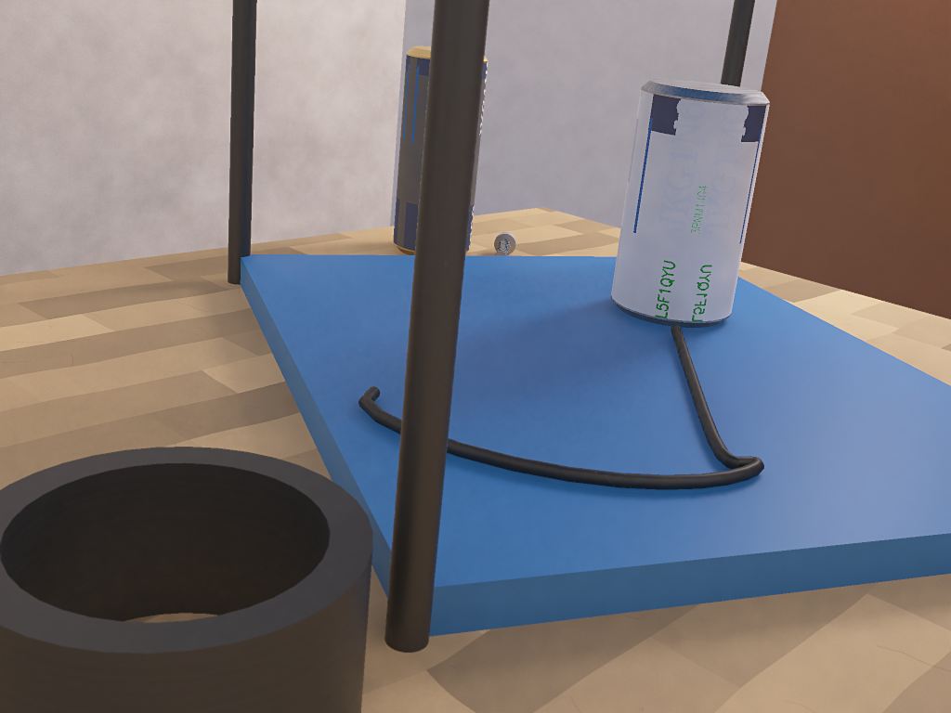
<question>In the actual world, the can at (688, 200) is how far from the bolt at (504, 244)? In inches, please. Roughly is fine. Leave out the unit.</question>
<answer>8</answer>
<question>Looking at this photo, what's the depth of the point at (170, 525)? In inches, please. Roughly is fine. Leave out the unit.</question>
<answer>12</answer>
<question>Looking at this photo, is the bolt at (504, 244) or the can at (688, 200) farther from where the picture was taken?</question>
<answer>bolt</answer>
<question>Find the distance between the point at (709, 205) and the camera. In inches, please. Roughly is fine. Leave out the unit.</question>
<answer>21</answer>
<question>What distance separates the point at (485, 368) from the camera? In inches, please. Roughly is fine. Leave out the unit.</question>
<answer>19</answer>
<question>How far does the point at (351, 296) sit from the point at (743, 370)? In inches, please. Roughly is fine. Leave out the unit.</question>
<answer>8</answer>
